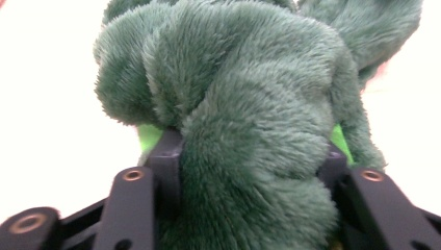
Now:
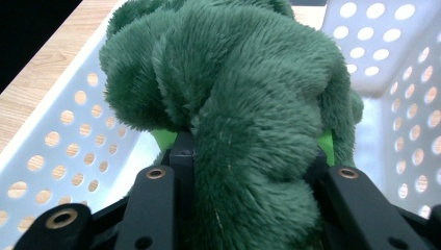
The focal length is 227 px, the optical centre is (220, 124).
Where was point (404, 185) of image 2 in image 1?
out of view
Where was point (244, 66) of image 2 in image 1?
moved
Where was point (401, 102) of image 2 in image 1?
out of view
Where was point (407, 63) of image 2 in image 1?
out of view
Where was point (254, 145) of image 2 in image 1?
moved
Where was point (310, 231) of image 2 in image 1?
on the gripper
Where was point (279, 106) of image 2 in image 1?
moved
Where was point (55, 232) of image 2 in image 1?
on the gripper
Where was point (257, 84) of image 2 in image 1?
moved
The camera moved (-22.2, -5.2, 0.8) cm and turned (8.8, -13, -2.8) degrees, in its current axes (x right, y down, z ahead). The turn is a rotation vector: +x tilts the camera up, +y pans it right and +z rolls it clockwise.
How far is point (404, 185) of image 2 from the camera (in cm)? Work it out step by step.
In image 1: out of view, so can't triangulate
Estimated depth ≈ 13.0 cm
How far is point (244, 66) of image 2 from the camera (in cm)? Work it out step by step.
In image 1: it moved, so can't triangulate
Estimated depth ≈ 7.1 cm
